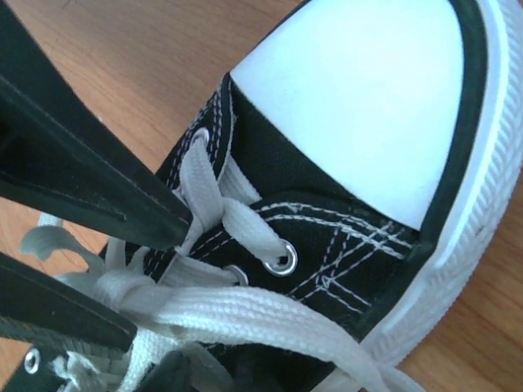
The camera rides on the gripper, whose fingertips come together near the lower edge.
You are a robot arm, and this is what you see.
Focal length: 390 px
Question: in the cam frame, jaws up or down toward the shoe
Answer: up

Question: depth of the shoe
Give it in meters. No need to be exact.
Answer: 0.09 metres

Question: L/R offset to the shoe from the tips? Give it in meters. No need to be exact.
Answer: right by 0.03 metres

